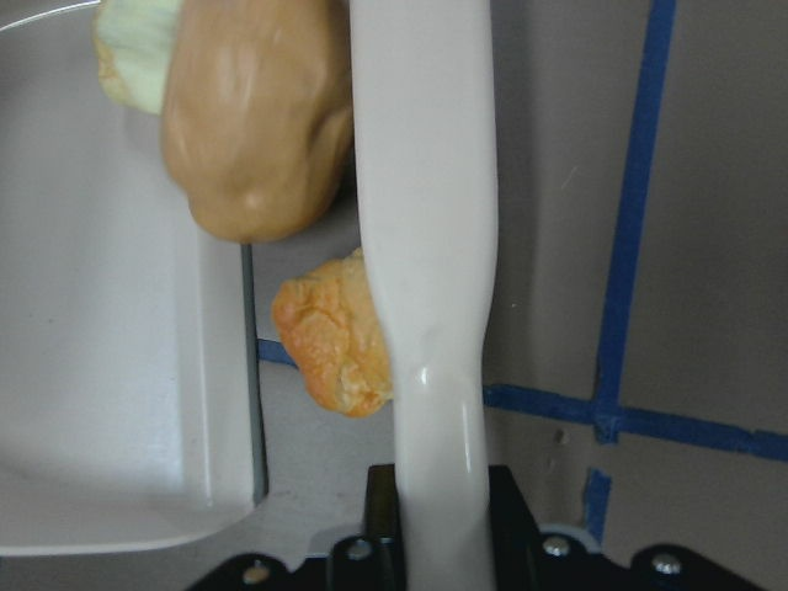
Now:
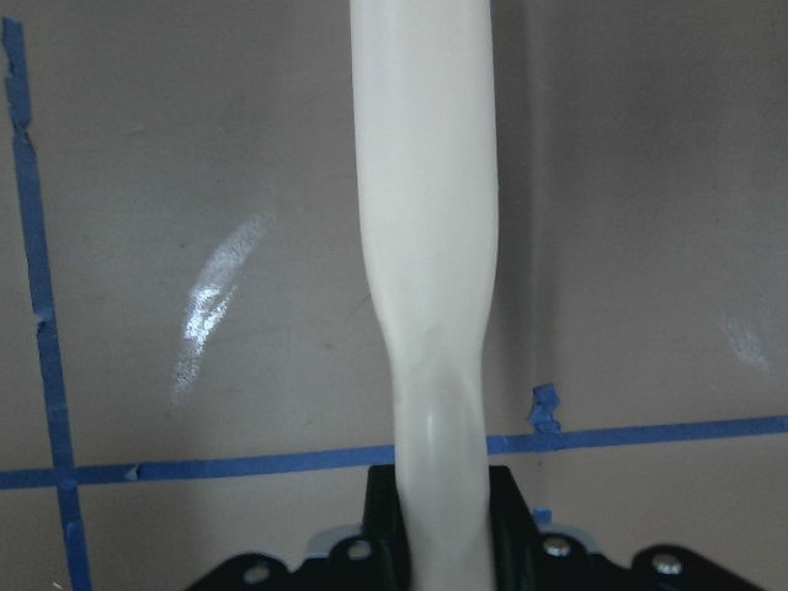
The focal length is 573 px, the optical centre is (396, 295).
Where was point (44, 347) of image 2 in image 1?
out of view
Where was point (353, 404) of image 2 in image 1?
out of view
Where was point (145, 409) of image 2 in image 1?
out of view
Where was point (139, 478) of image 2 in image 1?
out of view
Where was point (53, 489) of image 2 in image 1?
out of view
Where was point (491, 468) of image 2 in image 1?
on the gripper
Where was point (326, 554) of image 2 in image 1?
on the gripper
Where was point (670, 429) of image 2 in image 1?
out of view
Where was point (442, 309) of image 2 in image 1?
moved
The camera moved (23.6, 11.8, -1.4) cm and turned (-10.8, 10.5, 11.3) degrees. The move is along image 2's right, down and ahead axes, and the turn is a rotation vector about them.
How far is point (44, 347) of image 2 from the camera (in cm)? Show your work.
In image 1: out of view, so can't triangulate
Depth by eye ~ 27.3 cm
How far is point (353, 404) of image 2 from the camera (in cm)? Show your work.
In image 1: out of view, so can't triangulate
Depth by eye ~ 28.6 cm
